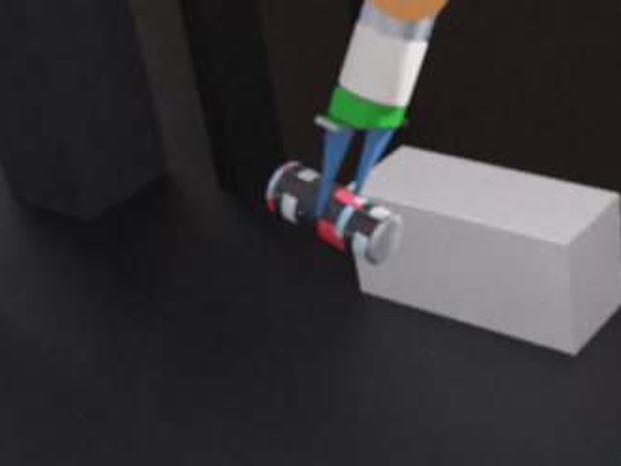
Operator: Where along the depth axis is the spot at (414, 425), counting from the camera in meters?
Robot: 2.66 m.
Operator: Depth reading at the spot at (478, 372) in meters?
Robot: 2.77 m.
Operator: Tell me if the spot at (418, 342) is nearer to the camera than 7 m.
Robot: Yes.
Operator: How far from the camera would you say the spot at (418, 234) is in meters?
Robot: 2.89 m.
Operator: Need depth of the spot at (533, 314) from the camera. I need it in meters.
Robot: 2.78 m.
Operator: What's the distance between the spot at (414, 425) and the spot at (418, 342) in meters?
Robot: 0.29 m.
